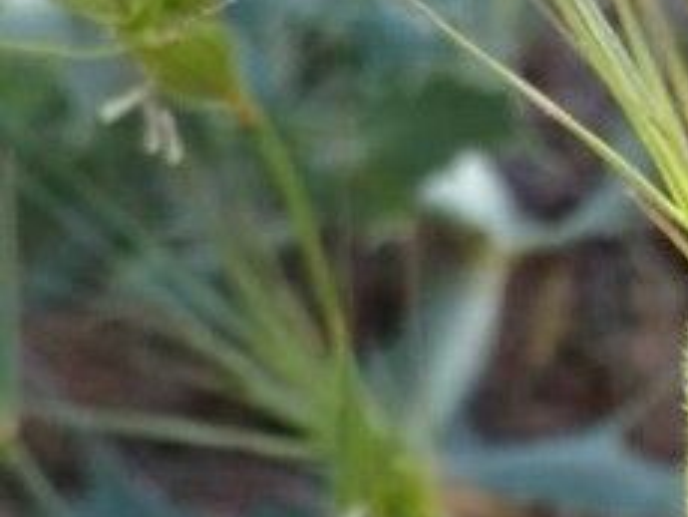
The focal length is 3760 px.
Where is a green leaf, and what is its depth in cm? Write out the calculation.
Pixel: (578, 479)
Opposite edges: (444, 452), (683, 500)
Size in the image = √((683 - 444)² + (500 - 452)²) = 244 px
Real size ≈ 1.4 cm
Depth = focal length · real size / size in the image = 3760 · 1.4 / 244 = 21.6 cm
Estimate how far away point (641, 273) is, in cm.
24.4
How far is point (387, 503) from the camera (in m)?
0.160
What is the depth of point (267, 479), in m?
0.226
